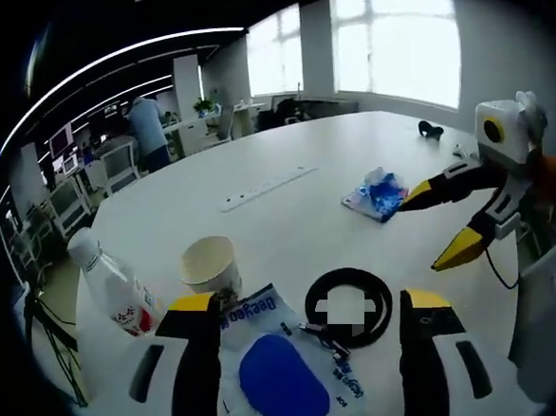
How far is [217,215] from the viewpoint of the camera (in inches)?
16.67

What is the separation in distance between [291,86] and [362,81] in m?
1.43

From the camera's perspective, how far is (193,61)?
4135mm

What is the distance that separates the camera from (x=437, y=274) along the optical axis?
0.701ft

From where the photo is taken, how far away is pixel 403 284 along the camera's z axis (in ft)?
0.72

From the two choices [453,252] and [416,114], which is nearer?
[453,252]

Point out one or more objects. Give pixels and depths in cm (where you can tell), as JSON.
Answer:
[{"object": "plastic bottle", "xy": [113, 284]}, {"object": "paper cup", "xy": [211, 263], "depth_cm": 22.2}, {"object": "crumpled blue packet", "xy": [376, 194], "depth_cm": 37.2}, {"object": "black cable coil", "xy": [350, 303]}, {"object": "long white strip", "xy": [265, 189], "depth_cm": 49.0}, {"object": "person", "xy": [149, 128], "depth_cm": 189.2}]

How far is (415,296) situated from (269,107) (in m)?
3.54

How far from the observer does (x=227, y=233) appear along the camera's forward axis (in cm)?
36.9

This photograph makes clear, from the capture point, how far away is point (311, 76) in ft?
8.66

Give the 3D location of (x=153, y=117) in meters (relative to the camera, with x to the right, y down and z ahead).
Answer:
(-1.526, -1.067, 1.882)

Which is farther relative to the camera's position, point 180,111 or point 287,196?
point 180,111

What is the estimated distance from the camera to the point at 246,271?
0.946ft

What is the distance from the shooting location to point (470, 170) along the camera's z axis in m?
0.16

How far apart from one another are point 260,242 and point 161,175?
0.64m

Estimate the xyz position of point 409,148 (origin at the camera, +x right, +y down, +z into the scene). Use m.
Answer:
(0.523, -0.247, 0.660)

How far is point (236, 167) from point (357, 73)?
2.52 m

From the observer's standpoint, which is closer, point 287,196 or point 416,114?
point 287,196
